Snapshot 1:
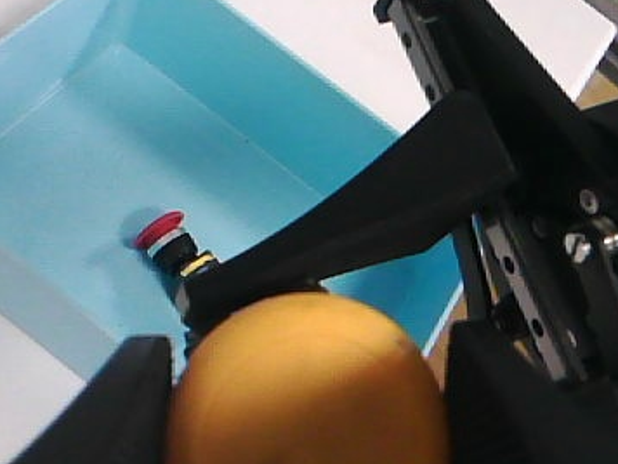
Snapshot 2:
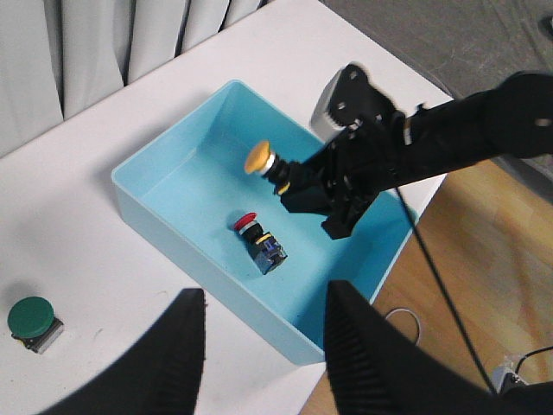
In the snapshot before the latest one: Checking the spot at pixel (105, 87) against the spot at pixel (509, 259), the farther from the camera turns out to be the spot at pixel (105, 87).
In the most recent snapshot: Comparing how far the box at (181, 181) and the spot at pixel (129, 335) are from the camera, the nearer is the spot at pixel (129, 335).
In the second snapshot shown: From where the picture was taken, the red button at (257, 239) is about 54 cm away.
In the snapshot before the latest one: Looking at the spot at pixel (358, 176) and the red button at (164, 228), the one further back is the red button at (164, 228).
